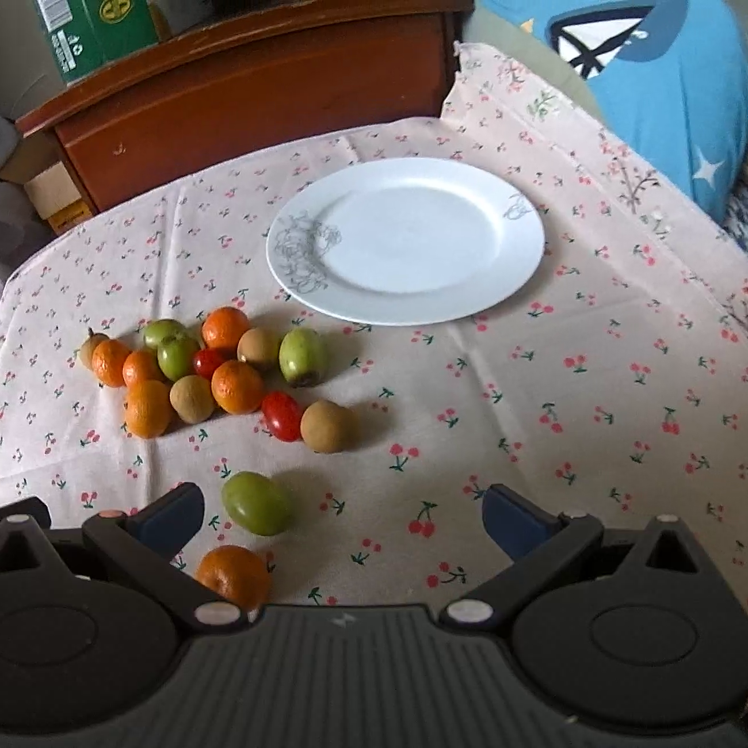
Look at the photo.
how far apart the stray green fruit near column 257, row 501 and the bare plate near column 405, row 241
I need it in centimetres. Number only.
21.3
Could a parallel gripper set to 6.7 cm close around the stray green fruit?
Yes.
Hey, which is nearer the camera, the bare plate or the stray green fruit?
stray green fruit
